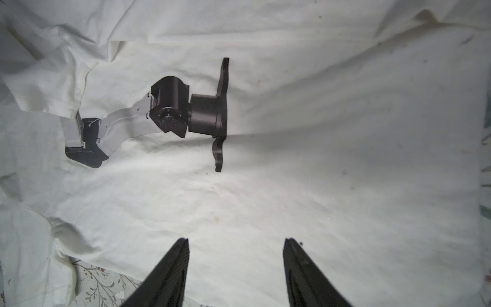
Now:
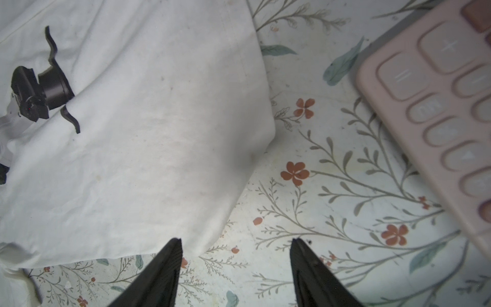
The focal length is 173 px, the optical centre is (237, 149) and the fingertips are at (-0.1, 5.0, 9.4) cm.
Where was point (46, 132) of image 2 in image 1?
[180, 153]
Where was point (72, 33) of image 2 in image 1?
[255, 80]
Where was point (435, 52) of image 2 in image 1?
out of view
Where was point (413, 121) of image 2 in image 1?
out of view
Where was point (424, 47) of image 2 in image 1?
out of view
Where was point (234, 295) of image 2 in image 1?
out of view
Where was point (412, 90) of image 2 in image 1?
out of view
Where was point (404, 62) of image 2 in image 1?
out of view
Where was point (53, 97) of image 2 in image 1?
[200, 122]
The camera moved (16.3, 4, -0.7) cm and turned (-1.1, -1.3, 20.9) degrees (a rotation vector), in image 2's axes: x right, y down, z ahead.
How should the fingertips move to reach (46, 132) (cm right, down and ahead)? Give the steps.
In image 1: (180, 153)
Lens distortion: small
Corrected for the turn = (180, 153) rotated by (1.1, 1.3, -20.9) degrees = (189, 169)
Shift in x = 189 - 46 = 143 px
Pixels from centre = 189 - 237 = -48 px
Depth = (focal length * move right - pixels from centre * move ahead) / shift = (173 * 16.3 - (-48) * (-0.7)) / 143 = (2819.9 - 33.6) / 143 = 2786.3 / 143 = 19.5 cm
Right of the camera = (x - centre x) * depth / focal length = (46 - 237) * 19.5 / 173 = -21.5 cm
Down from the camera = (y - centre y) * depth / focal length = (132 - 149) * 19.5 / 173 = -1.9 cm
Offset = (right, down, depth) - fingertips = (-21.5, -1.9, 19.5) - (-0.1, 5.0, 9.4) = (-21.4, -6.9, 10.1) cm
Between the fingers? no
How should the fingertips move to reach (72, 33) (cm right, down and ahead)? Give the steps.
In image 1: (255, 80)
Lens distortion: small
Corrected for the turn = (255, 80) rotated by (1.1, 1.3, -20.9) degrees = (232, 74)
Shift in x = 232 - 72 = 160 px
Pixels from centre = 232 - 237 = -5 px
Depth = (focal length * move right - pixels from centre * move ahead) / shift = (173 * 16.3 - (-5) * (-0.7)) / 160 = (2819.9 - 3.5) / 160 = 2816.4 / 160 = 17.6 cm
Right of the camera ~ -16.8 cm
Down from the camera ~ -11.1 cm
Offset = (right, down, depth) - fingertips = (-16.8, -11.1, 17.6) - (-0.1, 5.0, 9.4) = (-16.7, -16.1, 8.2) cm
Between the fingers? no
